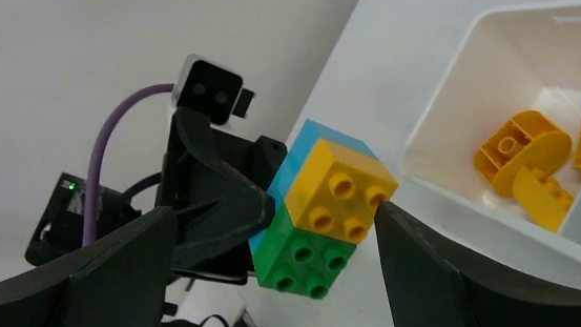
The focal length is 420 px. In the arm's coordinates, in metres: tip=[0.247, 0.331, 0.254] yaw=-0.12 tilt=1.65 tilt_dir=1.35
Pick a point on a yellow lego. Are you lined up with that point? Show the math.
Yellow lego: pixel (340, 184)
Going straight down, the gripper lands at: (319, 234)
Offset right in the image ≈ 0.018 m
Offset up in the image ≈ 0.011 m
Image right, in the arm's axes = (cos(yaw), sin(yaw)) = (cos(-0.12), sin(-0.12)) = (0.993, -0.120)
Image up, in the arm's axes = (-sin(yaw), cos(yaw)) = (0.120, 0.993)
Move = offset right × image right + offset up × image up = 0.018 × (0.993, -0.120) + 0.011 × (0.120, 0.993) = (0.019, 0.009) m
New position = tip + move = (0.247, 0.331) + (0.019, 0.009) = (0.266, 0.340) m
Distance to move = √(0.019² + 0.009²) = 0.021 m
Lined up (within 0.02 m)? 0.021 ≥ 0.02, so no
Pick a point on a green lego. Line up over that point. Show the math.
Green lego: pixel (295, 261)
Going straight down, the gripper lands at: (319, 234)
Offset right in the image ≈ -0.017 m
Offset up in the image ≈ -0.002 m
Image right, in the arm's axes = (cos(yaw), sin(yaw)) = (cos(-0.12), sin(-0.12)) = (0.993, -0.120)
Image up, in the arm's axes = (-sin(yaw), cos(yaw)) = (0.120, 0.993)
Move = offset right × image right + offset up × image up = -0.017 × (0.993, -0.120) + (-0.002) × (0.120, 0.993) = (-0.017, 0.000) m
New position = tip + move = (0.247, 0.331) + (-0.017, 0.000) = (0.230, 0.331) m
Distance to move = √((-0.017)² + 0.000²) = 0.017 m
Already lined up (within 0.02 m)? 0.017 < 0.02, so yes
